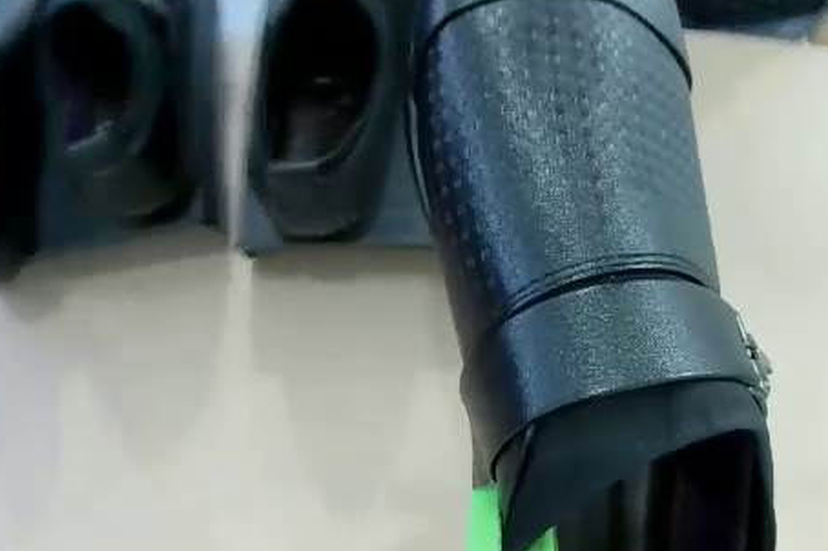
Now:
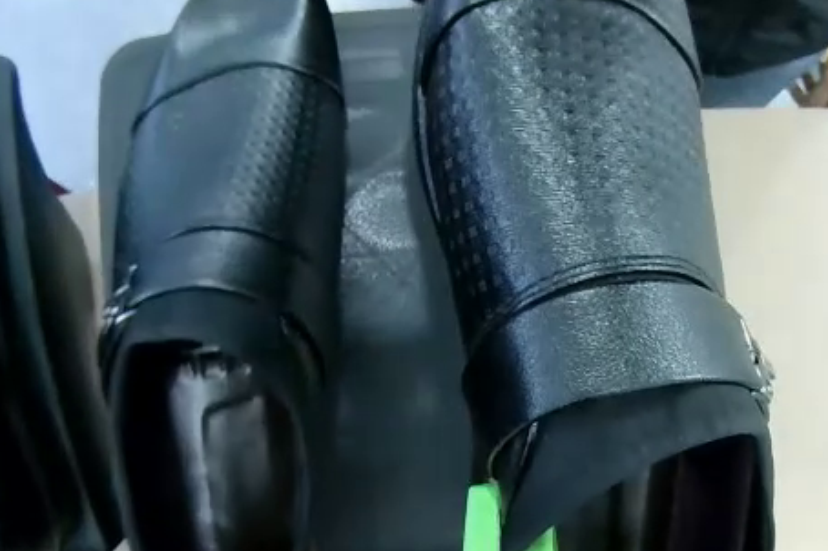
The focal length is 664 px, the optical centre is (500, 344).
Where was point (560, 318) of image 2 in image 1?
moved
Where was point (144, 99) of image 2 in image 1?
out of view
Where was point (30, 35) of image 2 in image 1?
hidden
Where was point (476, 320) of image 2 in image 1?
on the gripper
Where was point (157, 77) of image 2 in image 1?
out of view
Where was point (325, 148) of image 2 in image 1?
out of view
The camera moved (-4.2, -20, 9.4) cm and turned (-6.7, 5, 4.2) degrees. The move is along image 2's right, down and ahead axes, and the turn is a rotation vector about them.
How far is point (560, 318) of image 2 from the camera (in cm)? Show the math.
In image 1: it moved, so can't triangulate
Depth ≈ 12.1 cm
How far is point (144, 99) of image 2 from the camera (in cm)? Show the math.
In image 1: out of view, so can't triangulate
Depth ≈ 23.2 cm
